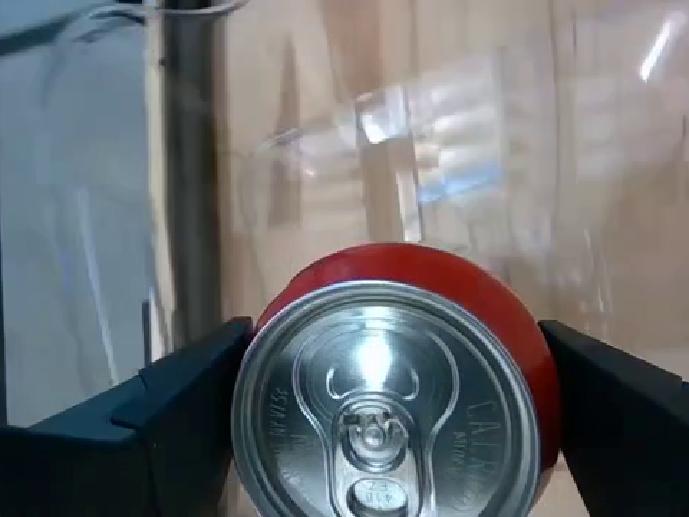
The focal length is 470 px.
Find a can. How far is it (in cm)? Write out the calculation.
Position in the image: (395, 411)
Opposite edges: (238, 380), (556, 380)
Span in pixels = 556 - 238 = 318 px
Real span ≈ 5.7 cm
Depth = focal length * real span / span in pixels = 470 * 5.7 / 318 = 8.4 cm
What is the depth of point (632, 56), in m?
0.202
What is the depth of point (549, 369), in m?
0.083
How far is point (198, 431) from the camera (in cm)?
7.5
